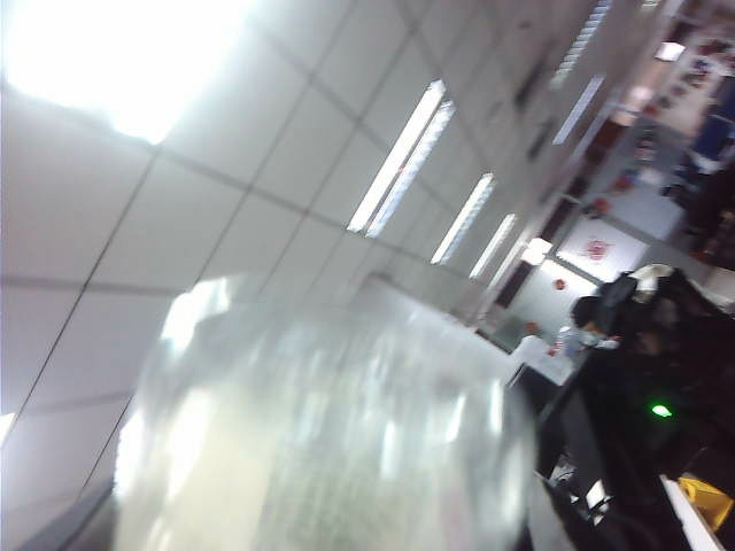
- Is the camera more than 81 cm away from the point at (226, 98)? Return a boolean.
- True
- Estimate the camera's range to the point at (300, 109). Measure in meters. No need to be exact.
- ~2.38 m
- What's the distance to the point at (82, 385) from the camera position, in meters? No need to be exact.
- ~2.22 m
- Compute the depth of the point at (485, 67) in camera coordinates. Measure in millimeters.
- ~3491 mm
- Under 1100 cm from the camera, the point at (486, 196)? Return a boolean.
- True
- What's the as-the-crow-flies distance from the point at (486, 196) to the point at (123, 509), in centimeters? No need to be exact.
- ~497 cm
